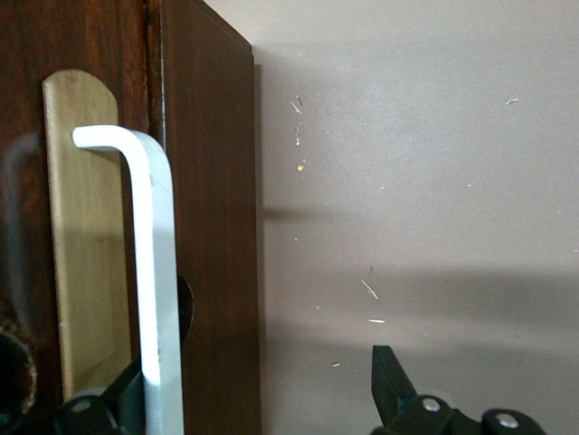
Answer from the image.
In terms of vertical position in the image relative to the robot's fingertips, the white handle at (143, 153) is further up.
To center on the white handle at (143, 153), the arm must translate left.
